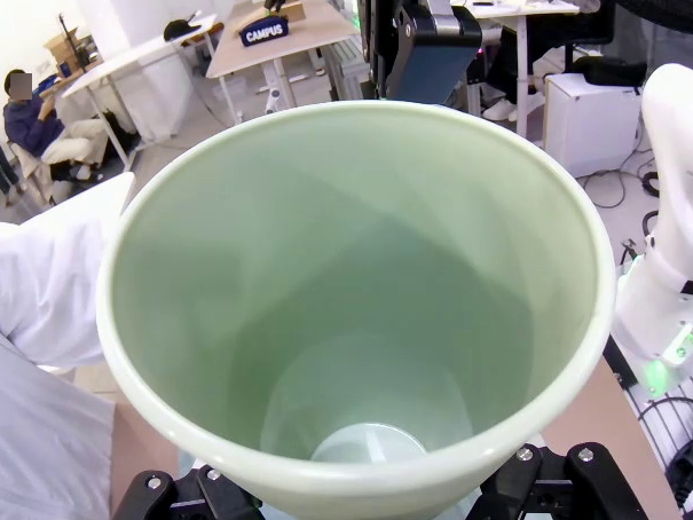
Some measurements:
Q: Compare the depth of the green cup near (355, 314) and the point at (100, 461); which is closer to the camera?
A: The green cup near (355, 314) sits closer.
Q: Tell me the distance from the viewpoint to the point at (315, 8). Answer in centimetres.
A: That's 193.9 cm.
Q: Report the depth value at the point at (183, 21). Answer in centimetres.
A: Roughly 226.4 cm from the viewpoint.
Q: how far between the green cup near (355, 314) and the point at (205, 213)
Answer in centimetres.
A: Estimated: 6.3 cm.
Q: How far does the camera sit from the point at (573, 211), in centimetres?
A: 7.7 cm from the camera.
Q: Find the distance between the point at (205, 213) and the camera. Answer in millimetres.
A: Roughly 103 mm.
